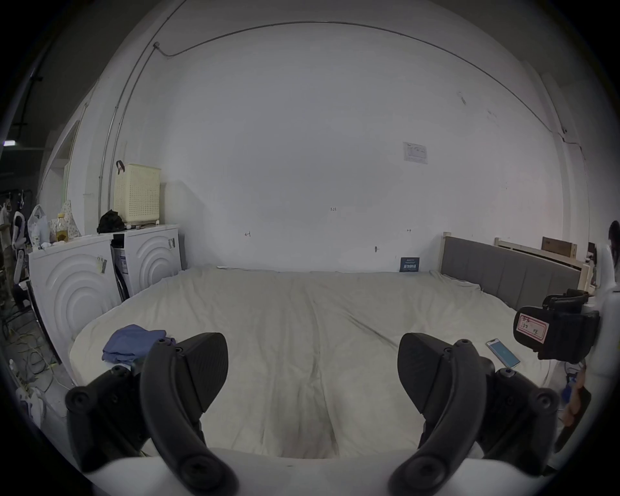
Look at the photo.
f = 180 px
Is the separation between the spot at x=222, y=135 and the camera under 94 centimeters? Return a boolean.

false

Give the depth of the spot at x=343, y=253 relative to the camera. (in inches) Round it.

From the lens, the spot at x=343, y=253 is about 53 inches away.

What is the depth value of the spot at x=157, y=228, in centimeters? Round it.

Along the camera's viewing axis, the spot at x=157, y=228 is 100 centimeters out.

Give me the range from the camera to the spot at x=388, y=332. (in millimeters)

The spot at x=388, y=332 has a depth from the camera of 572 millimeters.

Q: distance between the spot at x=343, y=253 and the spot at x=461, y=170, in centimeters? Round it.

The vector from the spot at x=343, y=253 to the spot at x=461, y=170 has a length of 134 centimeters.

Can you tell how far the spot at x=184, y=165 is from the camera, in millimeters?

From where the picture was taken, the spot at x=184, y=165 is about 1281 millimeters away.

